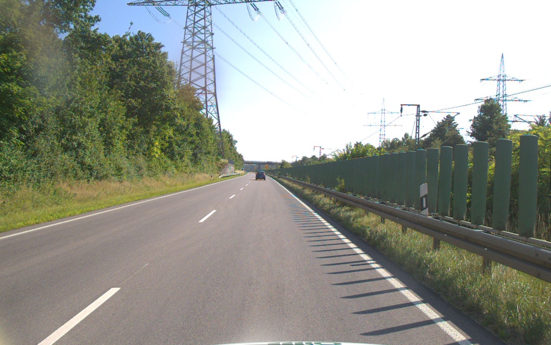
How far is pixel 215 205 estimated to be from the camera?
68.2 ft

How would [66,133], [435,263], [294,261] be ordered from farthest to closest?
[66,133], [294,261], [435,263]

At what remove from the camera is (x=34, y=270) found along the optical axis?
275 inches

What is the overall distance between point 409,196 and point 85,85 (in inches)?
888

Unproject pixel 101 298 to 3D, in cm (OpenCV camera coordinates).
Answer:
(-211, 145, 547)

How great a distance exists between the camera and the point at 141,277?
6758mm

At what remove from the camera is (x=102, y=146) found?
93.4 feet

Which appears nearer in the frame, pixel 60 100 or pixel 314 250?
pixel 314 250

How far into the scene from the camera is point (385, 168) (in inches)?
486

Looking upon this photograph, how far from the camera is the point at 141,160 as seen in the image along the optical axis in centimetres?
3837

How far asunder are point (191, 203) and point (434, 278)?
15999 millimetres

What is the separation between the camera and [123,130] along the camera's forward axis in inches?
1265

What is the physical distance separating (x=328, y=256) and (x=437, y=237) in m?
1.97

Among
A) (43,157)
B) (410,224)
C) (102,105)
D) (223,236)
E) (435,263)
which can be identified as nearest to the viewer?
(435,263)

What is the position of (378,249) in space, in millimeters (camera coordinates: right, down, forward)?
(1967, 1525, 9274)

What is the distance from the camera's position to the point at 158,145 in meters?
42.9

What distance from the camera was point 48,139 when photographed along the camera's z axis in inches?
828

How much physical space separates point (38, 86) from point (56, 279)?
14.9 metres

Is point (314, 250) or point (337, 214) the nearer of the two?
point (314, 250)

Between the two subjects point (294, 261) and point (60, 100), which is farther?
point (60, 100)

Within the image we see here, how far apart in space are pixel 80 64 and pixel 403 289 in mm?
20963

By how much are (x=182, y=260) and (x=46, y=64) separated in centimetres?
1500

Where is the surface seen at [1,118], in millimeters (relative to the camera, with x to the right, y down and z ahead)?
(-10128, -1760, 16846)
